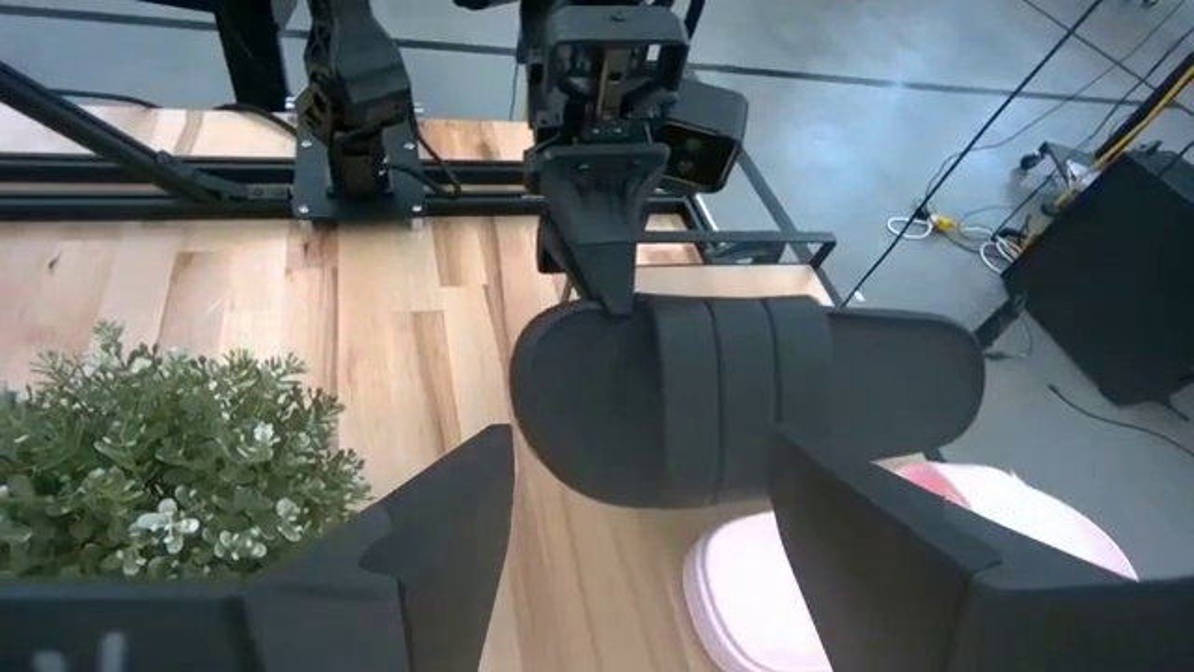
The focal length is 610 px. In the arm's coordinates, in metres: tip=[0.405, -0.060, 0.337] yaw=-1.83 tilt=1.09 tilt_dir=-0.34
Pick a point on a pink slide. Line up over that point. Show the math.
Pink slide: at (756, 631)
Where the gripper would land: below the image
Gap right in the image ≈ 0.101 m
Gap up in the image ≈ 0.029 m
Image right, in the arm's axes = (cos(yaw), sin(yaw)) = (cos(-1.83), sin(-1.83)) = (-0.256, -0.967)
Image up, in the arm's axes = (-sin(yaw), cos(yaw)) = (0.967, -0.256)
Move = gap right × image right + gap up × image up = 0.101 × (-0.256, -0.967) + 0.029 × (0.967, -0.256) = (0.002, -0.105) m
Goal = tip + move = (0.405, -0.060) + (0.002, -0.105) = (0.407, -0.165) m
Length of the move = √(0.002² + (-0.105)²) = 0.105 m
Already lined up (within 0.02 m)? 0.105 ≥ 0.02, so no
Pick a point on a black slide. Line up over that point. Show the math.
Black slide: at (657, 392)
Where the gripper would land: below the image
Gap right in the image ≈ 0.039 m
Gap up in the image ≈ 0.104 m
Image right, in the arm's axes = (cos(yaw), sin(yaw)) = (cos(-1.83), sin(-1.83)) = (-0.256, -0.967)
Image up, in the arm's axes = (-sin(yaw), cos(yaw)) = (0.967, -0.256)
Move = gap right × image right + gap up × image up = 0.039 × (-0.256, -0.967) + 0.104 × (0.967, -0.256) = (0.091, -0.064) m
Goal = tip + move = (0.405, -0.060) + (0.091, -0.064) = (0.496, -0.124) m
Length of the move = √(0.091² + (-0.064)²) = 0.111 m
Already lined up (within 0.02 m)? 0.111 ≥ 0.02, so no
